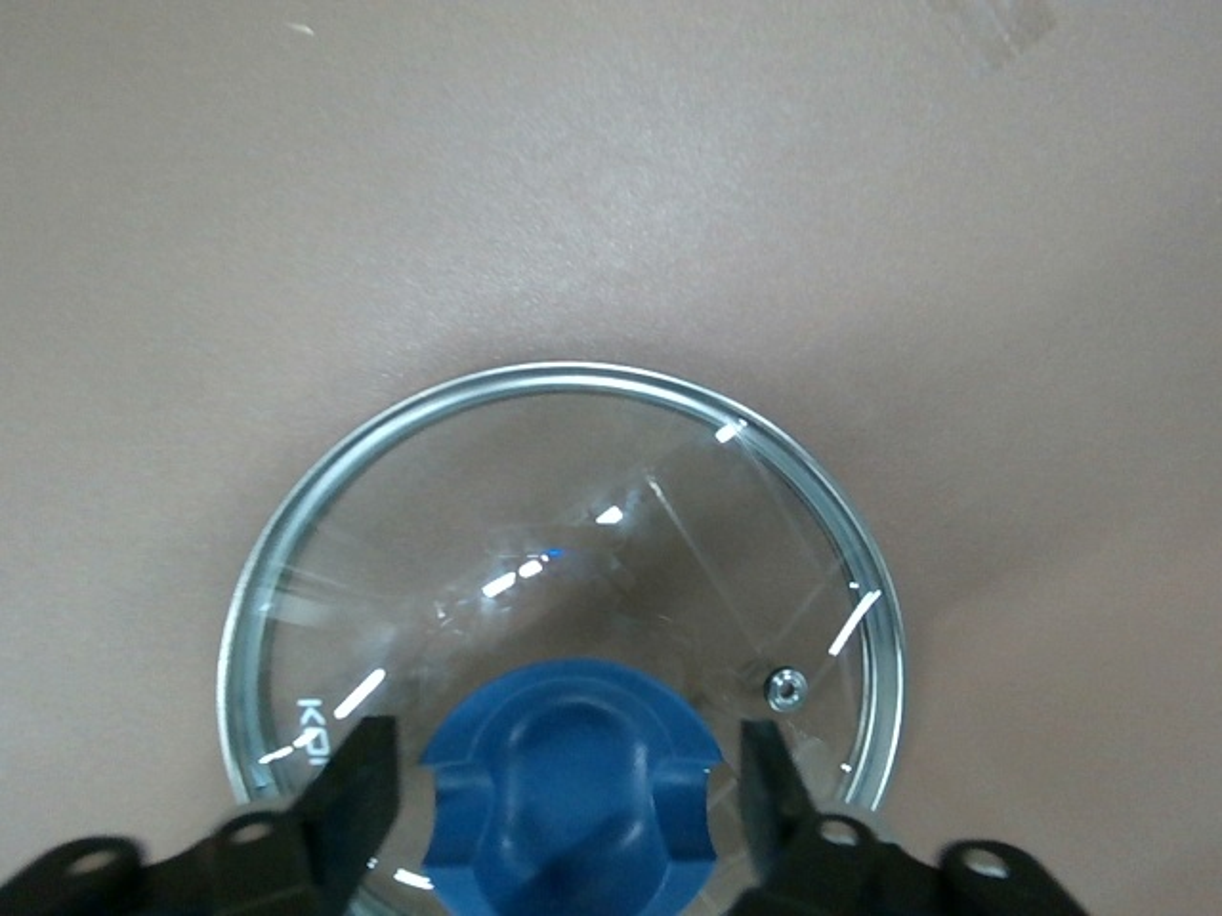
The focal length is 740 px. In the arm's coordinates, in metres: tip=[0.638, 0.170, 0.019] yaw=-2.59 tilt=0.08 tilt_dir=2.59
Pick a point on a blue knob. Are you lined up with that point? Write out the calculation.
Blue knob: at (562, 792)
Spot straight below the gripper: (570, 745)
Gap right in the image: about -0.001 m
Gap up in the image: about -0.001 m
Image right, in the arm's axes = (cos(yaw), sin(yaw)) = (cos(-2.59), sin(-2.59)) = (-0.852, -0.524)
Image up, in the arm's axes = (-sin(yaw), cos(yaw)) = (0.524, -0.852)
Move = gap right * image right + gap up * image up = -0.001 * (-0.852, -0.524) + (-0.001) * (0.524, -0.852) = (0.000, 0.001) m
Target = tip + move = (0.638, 0.170) + (0.000, 0.001) = (0.638, 0.171) m
Distance to move = sqrt(0.000^2 + 0.001^2) = 0.001 m
Lined up (within 0.02 m)? 0.001 < 0.02, so yes
